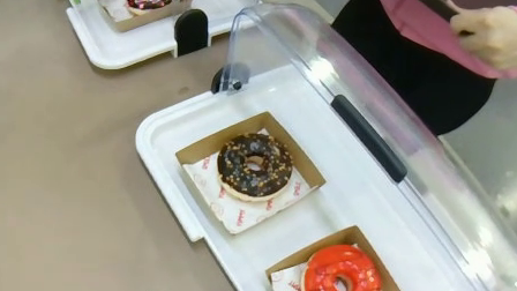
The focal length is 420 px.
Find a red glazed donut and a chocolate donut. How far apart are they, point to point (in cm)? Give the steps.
Red glazed donut: at (332, 265), depth ≈ 45.6 cm
Chocolate donut: at (254, 161), depth ≈ 51.1 cm
Gap in the image plane ≈ 14.9 cm
Depth gap = 51.1 - 45.6 = 5.5 cm
Straight-line distance = sqrt(gap in the image plane^2 + depth gap^2) = sqrt(14.9^2 + 5.5^2) = 15.9 cm
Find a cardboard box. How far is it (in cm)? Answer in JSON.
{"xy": [351, 236], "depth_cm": 48.8}
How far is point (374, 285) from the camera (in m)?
0.452
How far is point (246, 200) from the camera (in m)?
0.510
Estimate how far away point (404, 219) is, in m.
0.541
